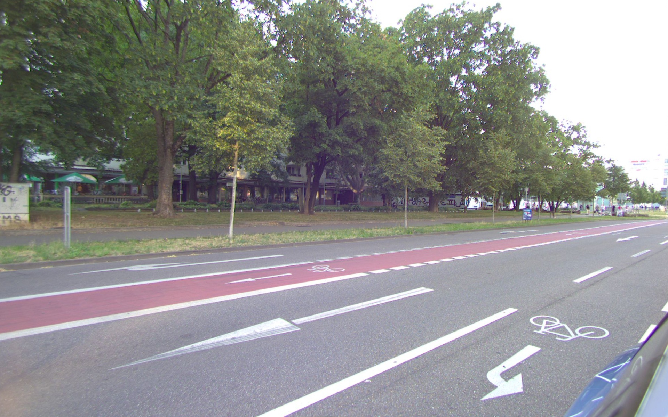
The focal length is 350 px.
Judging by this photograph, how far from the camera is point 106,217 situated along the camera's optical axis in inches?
628

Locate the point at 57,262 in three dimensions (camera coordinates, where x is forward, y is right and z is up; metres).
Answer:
(8.11, -6.39, -1.31)

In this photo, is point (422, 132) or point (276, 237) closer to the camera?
point (276, 237)

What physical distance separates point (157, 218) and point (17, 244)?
686cm

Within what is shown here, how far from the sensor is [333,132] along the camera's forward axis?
17055 millimetres

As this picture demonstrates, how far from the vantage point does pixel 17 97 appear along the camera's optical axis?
10.3 m

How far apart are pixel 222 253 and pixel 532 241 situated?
12.4 meters

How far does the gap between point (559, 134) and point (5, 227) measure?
57.6 m

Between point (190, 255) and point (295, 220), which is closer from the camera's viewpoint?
point (190, 255)

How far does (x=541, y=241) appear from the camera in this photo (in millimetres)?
14571

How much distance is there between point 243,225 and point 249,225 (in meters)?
0.37

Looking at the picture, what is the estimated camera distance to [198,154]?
12526mm

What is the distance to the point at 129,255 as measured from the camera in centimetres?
909

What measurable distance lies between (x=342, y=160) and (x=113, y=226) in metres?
15.8

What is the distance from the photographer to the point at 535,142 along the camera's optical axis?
38.8 metres

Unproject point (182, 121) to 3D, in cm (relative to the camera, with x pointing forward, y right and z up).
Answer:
(1204, -513, 281)

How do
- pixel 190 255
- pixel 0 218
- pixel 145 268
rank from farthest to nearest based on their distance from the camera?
pixel 0 218 > pixel 190 255 > pixel 145 268

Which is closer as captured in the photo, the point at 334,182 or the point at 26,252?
the point at 26,252

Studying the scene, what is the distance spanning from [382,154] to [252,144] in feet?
28.5

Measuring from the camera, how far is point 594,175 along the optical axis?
120 feet

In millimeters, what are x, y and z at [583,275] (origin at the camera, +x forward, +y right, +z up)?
(7461, 5486, -1478)

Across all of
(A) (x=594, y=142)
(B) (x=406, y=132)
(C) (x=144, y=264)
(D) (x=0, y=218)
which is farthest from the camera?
(A) (x=594, y=142)

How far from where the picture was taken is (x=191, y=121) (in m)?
11.2
